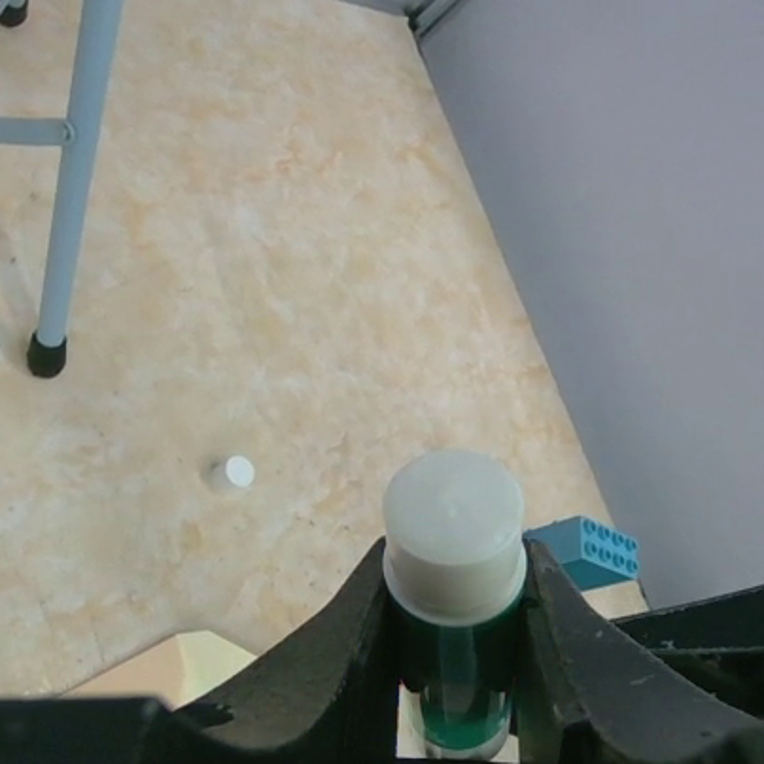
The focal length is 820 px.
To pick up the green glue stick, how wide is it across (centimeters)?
1.7 cm.

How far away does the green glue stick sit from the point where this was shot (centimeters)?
10.5 cm.

